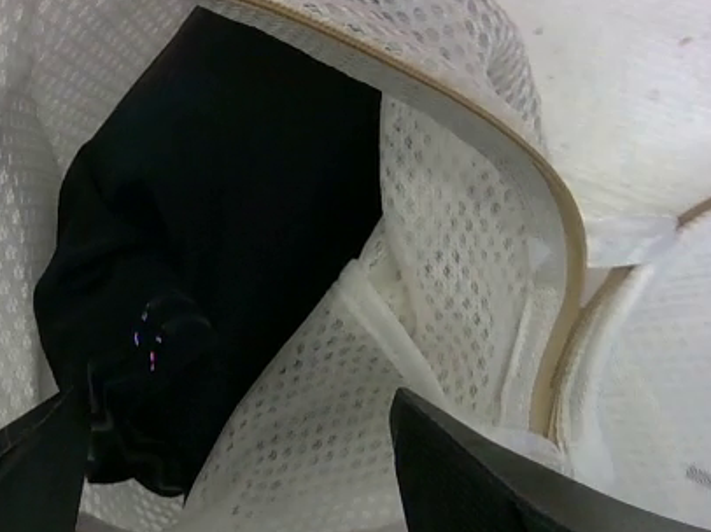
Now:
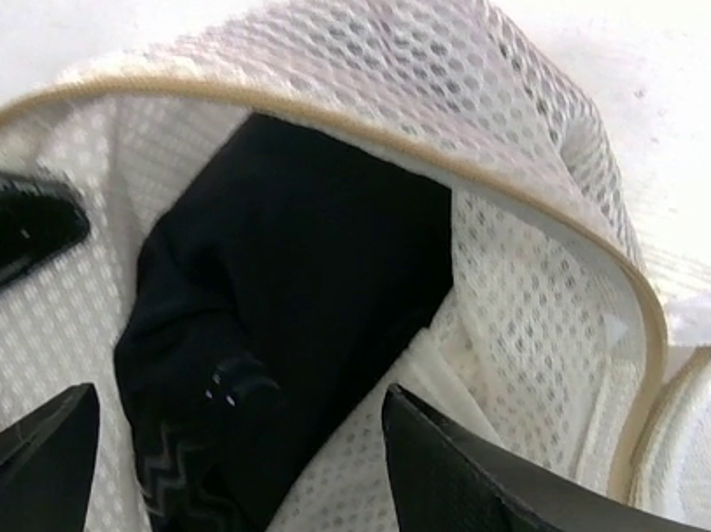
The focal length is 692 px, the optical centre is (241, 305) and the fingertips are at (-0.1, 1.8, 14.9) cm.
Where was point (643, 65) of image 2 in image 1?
[542, 4]
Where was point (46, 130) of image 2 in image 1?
out of view
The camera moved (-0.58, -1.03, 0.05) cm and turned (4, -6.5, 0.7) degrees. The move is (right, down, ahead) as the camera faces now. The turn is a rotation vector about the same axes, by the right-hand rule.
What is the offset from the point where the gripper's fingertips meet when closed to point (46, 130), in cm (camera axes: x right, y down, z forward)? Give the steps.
In image 1: out of view, so can't triangulate
Depth ~ 14.1 cm
Right of the camera = (x - centre x) * depth / focal length = (46 - 241) * 14.1 / 692 = -4.0 cm
Down from the camera = (y - centre y) * depth / focal length = (130 - 305) * 14.1 / 692 = -3.6 cm
Offset = (right, down, depth) - fingertips = (-4.0, -3.6, 14.1) - (-0.1, 1.8, 14.9) = (-3.9, -5.4, -0.8) cm
Is that point where the fingertips would close? no
